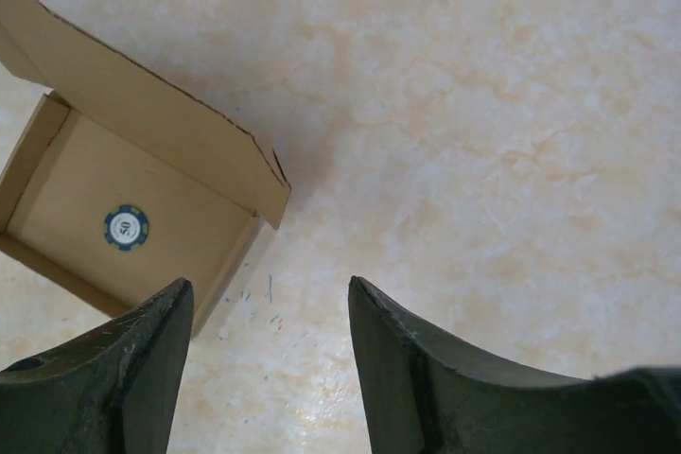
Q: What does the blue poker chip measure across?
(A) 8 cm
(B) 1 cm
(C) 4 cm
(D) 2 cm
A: C
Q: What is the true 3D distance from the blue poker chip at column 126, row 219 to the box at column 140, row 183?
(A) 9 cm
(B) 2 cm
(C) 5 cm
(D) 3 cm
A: D
